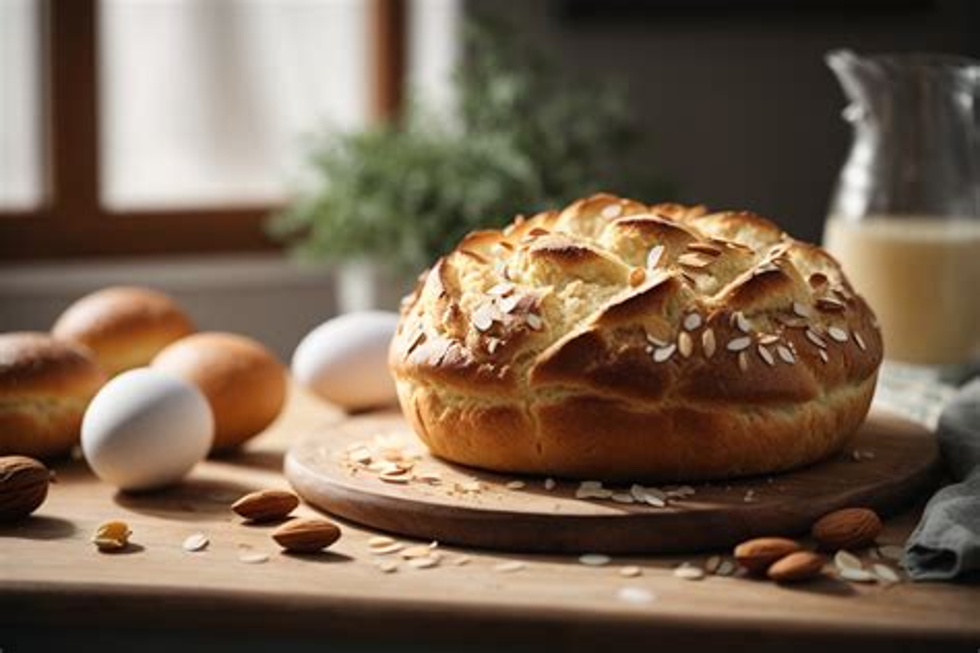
Width of the whole almond seen at (x=846, y=530) please.
A. 0.5 inches B. 1.1 inches
A
1.2 inches of clearance, enough for the white egg seen at (x=145, y=430)?
A. Yes B. No
B
checking depth order, the green potted plant or the white egg seen at (x=145, y=430) nearer the camera?
A. the green potted plant B. the white egg
B
Not the pixel distance, the real one: how far is the green potted plant seen at (x=462, y=162) from the whole almond seen at (x=846, y=530)?
A. 5.9 inches B. 12.1 inches C. 2.9 inches D. 24.9 inches
D
